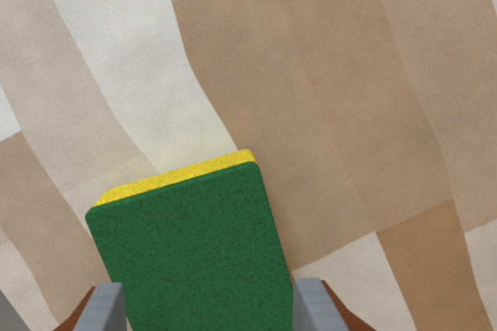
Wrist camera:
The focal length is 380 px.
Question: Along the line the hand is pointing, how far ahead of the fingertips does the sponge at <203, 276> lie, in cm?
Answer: Roughly 2.0 cm ahead of the tips.

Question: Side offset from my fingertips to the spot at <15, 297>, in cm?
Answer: Probably 9.9 cm to the left.

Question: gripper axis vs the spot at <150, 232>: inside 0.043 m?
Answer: yep

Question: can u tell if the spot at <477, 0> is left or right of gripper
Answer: Right, as far as I can tell.

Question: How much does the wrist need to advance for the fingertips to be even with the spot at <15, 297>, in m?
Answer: 0.053 m or so.

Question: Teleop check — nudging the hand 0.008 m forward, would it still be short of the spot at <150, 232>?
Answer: yep

